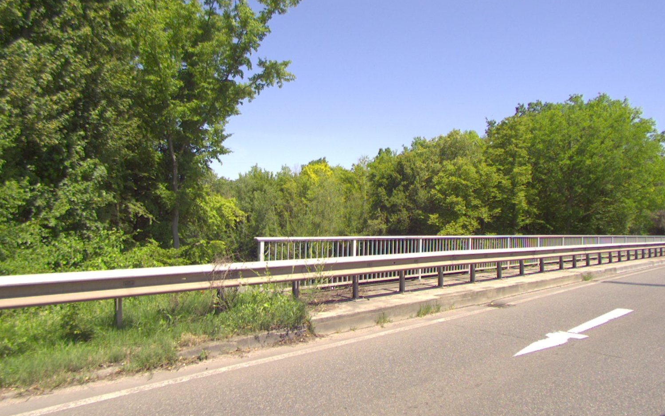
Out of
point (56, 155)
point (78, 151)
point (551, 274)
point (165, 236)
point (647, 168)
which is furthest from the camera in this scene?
point (647, 168)

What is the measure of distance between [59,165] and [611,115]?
46105mm

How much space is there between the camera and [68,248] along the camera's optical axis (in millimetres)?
7135

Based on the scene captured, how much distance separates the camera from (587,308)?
8.61 m

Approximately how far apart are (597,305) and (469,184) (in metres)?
31.6

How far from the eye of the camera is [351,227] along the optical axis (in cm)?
4859

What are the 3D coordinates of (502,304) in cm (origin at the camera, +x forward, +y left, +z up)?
(889, -330, -183)

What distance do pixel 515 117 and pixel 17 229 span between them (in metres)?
42.5

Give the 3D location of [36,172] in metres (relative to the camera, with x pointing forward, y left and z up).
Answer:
(8.60, 6.12, 0.72)

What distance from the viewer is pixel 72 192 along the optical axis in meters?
7.62

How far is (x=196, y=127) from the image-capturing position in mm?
14305

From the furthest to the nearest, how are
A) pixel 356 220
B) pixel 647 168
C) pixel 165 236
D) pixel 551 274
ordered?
pixel 356 220, pixel 647 168, pixel 165 236, pixel 551 274

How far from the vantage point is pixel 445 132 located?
54404mm

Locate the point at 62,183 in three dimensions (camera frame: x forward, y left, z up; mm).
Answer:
(8077, 5225, 457)

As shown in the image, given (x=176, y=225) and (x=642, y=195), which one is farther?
(x=642, y=195)

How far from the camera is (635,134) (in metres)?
42.5

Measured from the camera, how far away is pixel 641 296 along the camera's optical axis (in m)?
10.2

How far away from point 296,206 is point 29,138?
178 ft

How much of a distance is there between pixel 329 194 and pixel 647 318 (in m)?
43.1

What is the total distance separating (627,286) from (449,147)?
35451mm

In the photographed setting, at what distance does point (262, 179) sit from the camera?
3004 inches

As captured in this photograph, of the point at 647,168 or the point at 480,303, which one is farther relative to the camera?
the point at 647,168

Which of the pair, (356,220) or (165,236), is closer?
(165,236)
